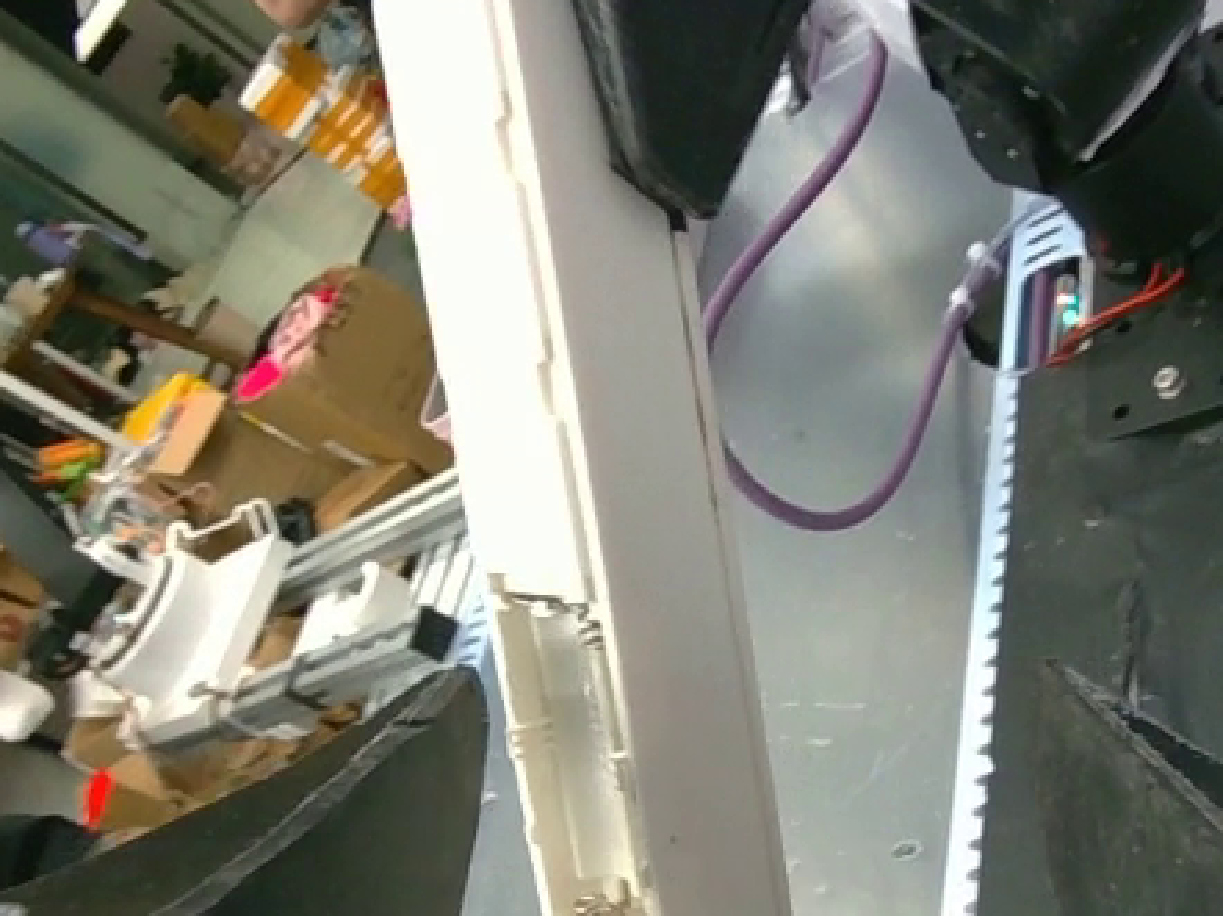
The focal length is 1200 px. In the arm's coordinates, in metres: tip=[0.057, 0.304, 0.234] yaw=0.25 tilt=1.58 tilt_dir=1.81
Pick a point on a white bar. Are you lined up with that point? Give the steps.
White bar: pixel (552, 255)
Spot straight below the gripper: (752, 686)
Offset right in the picture ≈ 0.014 m, after correcting for the viewing angle (in raw pixels, the point is left of the landing spot)
Offset up in the picture ≈ 0.025 m
Picture right, in the arm's axes = (cos(yaw), sin(yaw)) = (cos(0.25), sin(0.25)) = (0.969, 0.247)
Picture up, in the arm's axes = (-sin(yaw), cos(yaw)) = (-0.247, 0.969)
Move = offset right × picture right + offset up × picture up = 0.014 × (0.969, 0.247) + 0.025 × (-0.247, 0.969) = (0.007, 0.028) m
New position = tip + move = (0.057, 0.304) + (0.007, 0.028) = (0.064, 0.332) m
Distance to move = √(0.007² + 0.028²) = 0.029 m
Lined up (within 0.02 m)? 0.029 ≥ 0.02, so no
